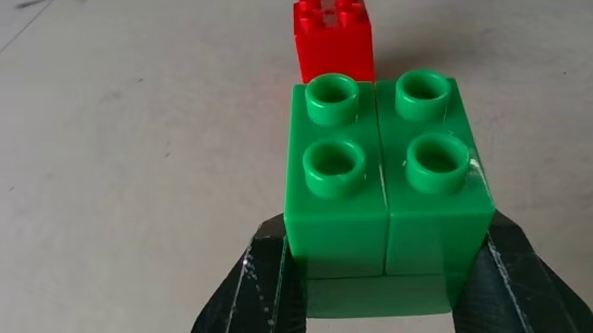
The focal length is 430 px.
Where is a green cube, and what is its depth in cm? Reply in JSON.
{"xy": [336, 210], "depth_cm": 6.9}
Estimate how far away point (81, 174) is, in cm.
16.9
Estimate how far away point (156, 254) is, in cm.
13.8
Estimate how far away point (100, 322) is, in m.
0.123
